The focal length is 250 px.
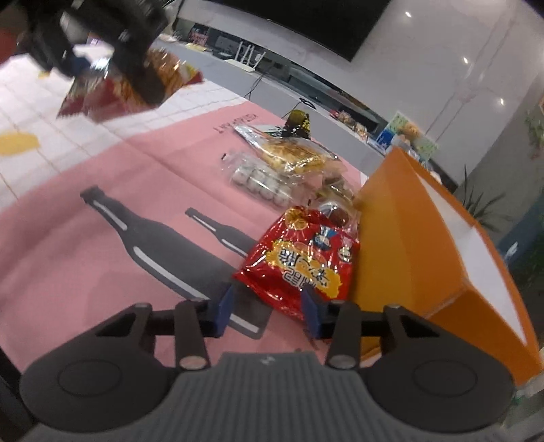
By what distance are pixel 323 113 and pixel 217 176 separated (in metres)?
1.42

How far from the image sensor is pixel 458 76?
1155mm

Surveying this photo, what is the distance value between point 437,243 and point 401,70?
176.0 centimetres

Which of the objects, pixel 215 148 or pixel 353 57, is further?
pixel 353 57

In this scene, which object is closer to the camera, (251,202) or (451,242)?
(451,242)

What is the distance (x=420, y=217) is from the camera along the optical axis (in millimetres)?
176

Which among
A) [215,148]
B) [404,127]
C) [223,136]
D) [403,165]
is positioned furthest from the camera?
[404,127]

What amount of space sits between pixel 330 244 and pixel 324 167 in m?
0.12

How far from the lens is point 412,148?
1.53 m

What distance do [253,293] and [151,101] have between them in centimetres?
16.1

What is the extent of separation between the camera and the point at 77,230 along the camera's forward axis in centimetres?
14.8

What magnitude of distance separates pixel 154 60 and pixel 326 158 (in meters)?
0.23

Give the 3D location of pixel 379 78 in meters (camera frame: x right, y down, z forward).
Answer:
(0.743, -1.012, 1.386)

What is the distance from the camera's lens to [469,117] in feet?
4.19

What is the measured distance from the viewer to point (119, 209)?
180 millimetres

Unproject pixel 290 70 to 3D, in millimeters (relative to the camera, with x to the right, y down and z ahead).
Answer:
(148, -1117, 1559)

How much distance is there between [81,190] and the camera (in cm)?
17.1

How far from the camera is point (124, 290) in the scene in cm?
14.1

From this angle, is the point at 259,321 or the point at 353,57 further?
the point at 353,57

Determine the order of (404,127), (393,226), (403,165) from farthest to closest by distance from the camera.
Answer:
(404,127)
(403,165)
(393,226)

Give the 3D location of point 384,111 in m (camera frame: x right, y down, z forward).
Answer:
(0.797, -0.808, 1.508)

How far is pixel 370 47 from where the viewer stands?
1283 millimetres

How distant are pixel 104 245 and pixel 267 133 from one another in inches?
12.75
